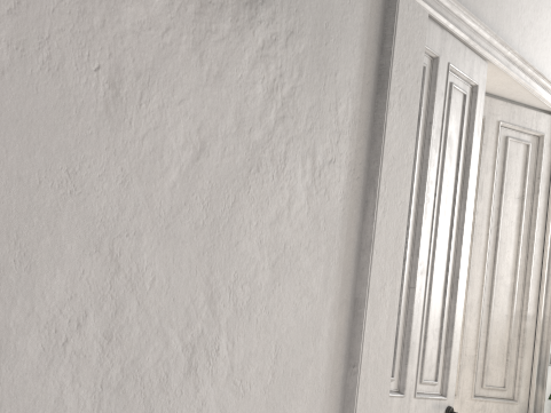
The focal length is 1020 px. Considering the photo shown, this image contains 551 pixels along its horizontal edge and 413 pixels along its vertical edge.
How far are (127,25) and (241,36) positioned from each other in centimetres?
59

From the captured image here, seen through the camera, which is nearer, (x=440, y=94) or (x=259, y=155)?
(x=259, y=155)

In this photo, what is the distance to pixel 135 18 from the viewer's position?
3101 mm

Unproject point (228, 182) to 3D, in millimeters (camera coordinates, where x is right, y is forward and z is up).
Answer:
(-162, 3509, 82)

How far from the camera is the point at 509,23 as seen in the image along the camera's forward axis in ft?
18.5

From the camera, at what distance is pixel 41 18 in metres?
2.78

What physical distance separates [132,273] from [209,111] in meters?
0.65

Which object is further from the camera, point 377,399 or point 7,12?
point 377,399

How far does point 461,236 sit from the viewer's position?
17.2 feet

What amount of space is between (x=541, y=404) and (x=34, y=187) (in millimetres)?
4258

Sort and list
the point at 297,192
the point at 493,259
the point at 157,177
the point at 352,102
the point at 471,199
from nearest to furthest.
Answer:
the point at 157,177, the point at 297,192, the point at 352,102, the point at 471,199, the point at 493,259

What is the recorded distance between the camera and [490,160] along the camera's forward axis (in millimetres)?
6026

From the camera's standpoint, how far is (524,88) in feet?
19.4

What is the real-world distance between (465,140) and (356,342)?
1.52m

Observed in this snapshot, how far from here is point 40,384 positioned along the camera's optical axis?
2764 mm

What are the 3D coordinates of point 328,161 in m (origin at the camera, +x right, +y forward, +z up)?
(0.21, 4.07, 0.17)

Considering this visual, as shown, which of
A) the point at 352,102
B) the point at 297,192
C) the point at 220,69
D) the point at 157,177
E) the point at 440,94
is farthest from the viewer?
the point at 440,94

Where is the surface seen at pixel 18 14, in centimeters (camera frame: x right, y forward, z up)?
(-68, 271, 51)

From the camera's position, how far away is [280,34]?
3769mm

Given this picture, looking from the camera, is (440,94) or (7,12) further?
(440,94)

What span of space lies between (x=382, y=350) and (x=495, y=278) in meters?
1.74

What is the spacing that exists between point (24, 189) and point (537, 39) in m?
4.04

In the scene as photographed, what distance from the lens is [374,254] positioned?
14.5 ft
